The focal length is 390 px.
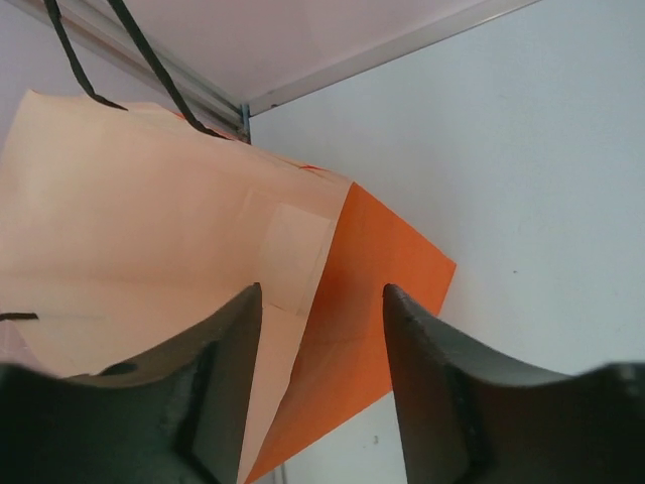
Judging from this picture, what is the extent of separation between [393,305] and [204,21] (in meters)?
0.362

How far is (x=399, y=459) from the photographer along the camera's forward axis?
361 millimetres

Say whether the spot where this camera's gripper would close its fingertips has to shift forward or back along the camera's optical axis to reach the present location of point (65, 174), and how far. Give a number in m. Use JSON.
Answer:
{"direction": "forward", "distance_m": 0.077}

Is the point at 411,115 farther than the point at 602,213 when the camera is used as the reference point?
Yes

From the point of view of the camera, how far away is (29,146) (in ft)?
0.715

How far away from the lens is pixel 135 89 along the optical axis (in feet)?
1.259

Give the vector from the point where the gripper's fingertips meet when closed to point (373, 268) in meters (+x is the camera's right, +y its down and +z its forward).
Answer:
(0.022, -0.008, 0.018)

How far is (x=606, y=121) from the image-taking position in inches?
12.66

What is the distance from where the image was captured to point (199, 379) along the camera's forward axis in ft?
0.242

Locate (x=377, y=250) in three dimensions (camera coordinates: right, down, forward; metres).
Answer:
(0.021, 0.002, 0.165)

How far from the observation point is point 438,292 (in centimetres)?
32.5

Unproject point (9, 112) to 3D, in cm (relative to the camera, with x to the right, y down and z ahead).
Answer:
(-22.4, -9.4, 27.6)

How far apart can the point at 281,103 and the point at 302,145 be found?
0.068 meters

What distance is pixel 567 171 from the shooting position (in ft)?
1.080

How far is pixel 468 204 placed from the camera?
361 mm

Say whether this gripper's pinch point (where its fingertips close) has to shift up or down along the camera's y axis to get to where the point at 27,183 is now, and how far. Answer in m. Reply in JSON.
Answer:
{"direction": "up", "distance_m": 0.053}

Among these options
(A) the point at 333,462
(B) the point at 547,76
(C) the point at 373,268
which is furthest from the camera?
(A) the point at 333,462

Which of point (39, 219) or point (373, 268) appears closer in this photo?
point (373, 268)

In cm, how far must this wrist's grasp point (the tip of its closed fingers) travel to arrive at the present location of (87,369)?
12.1

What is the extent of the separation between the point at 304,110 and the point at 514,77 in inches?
8.56

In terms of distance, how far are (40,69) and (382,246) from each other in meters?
0.311

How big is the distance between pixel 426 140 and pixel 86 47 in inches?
12.59

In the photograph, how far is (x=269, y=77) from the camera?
18.06 inches

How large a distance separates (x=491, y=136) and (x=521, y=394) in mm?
359

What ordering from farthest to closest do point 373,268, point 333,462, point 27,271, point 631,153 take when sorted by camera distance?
point 333,462 > point 631,153 > point 27,271 > point 373,268

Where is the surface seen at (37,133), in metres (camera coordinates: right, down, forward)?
(-0.161, -0.062, 0.217)

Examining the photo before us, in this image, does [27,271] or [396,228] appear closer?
[396,228]
